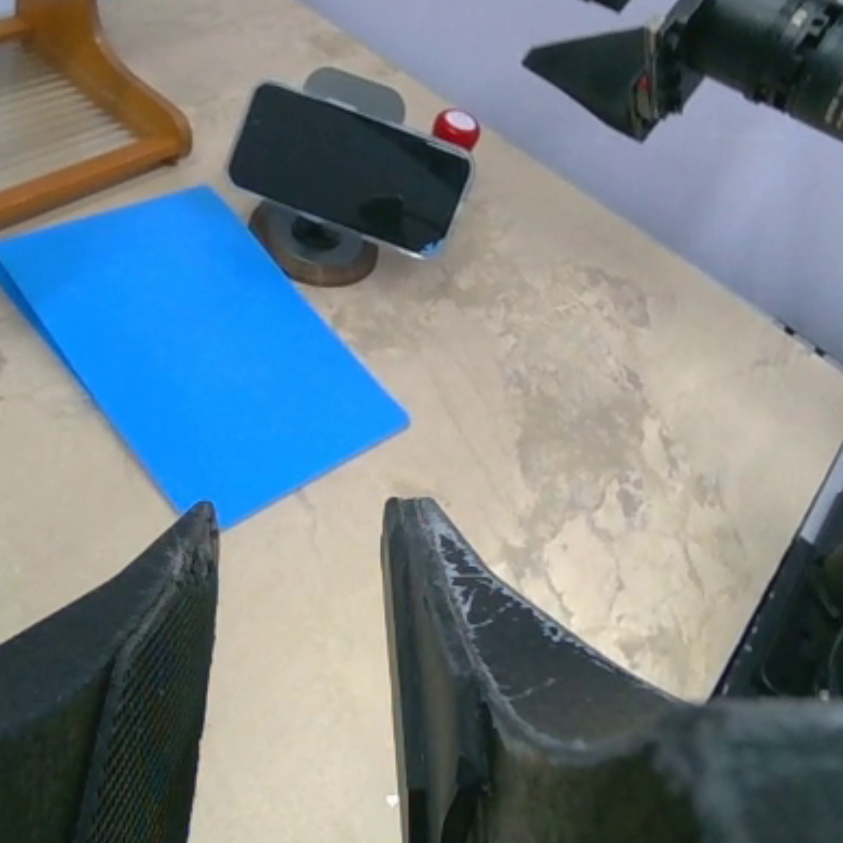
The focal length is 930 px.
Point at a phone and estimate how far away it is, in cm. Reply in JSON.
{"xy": [338, 165], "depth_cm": 58.5}
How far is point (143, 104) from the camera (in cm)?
66.7
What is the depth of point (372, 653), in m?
0.462
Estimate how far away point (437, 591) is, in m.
0.108
